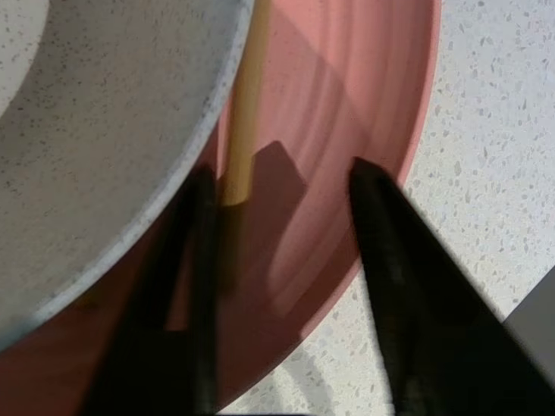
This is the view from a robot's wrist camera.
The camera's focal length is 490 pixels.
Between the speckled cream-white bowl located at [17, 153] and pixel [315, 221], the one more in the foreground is the speckled cream-white bowl located at [17, 153].
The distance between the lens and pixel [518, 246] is 9 inches.
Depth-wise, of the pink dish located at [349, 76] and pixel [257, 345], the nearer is pixel [257, 345].
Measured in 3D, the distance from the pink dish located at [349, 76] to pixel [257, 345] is 3 inches.
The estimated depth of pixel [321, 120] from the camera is 6 inches.
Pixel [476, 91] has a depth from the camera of 8 inches.
